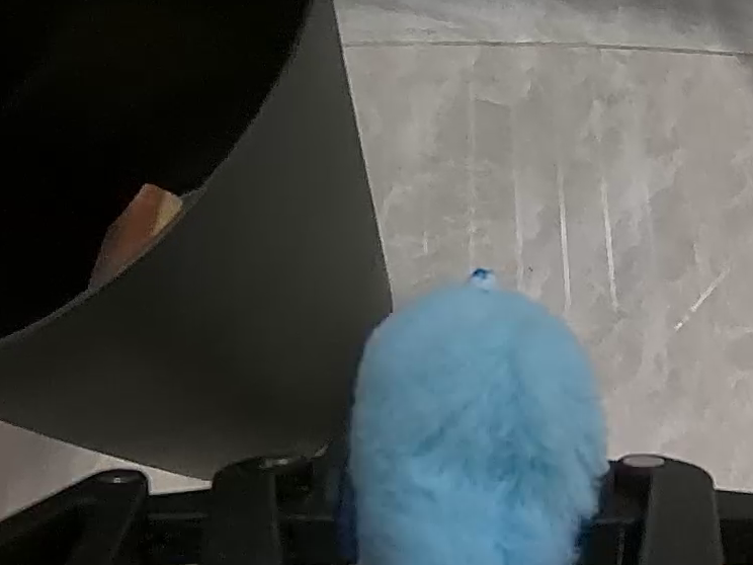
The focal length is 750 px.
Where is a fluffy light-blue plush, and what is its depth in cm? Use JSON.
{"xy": [480, 430], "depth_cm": 9.0}
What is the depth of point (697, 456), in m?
0.406
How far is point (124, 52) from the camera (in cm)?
34.5
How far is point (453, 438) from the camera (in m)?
0.090
